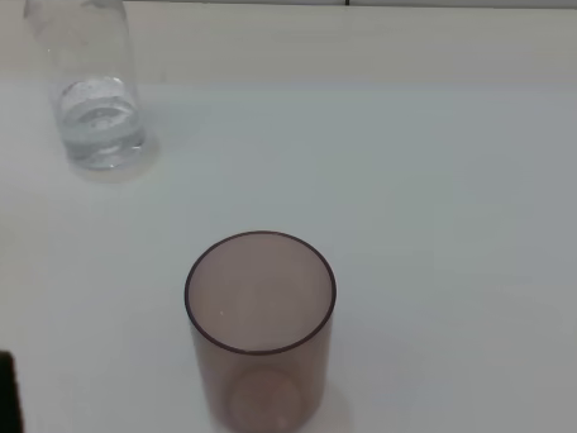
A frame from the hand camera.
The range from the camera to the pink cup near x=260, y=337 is 41 centimetres.
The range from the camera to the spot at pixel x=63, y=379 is 41 centimetres.
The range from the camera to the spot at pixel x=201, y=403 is 40 centimetres.
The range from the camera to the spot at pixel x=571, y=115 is 56 centimetres.
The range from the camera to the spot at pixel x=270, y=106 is 57 centimetres.
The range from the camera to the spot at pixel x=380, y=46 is 62 centimetres.
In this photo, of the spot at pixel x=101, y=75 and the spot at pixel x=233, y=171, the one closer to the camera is the spot at pixel x=101, y=75.
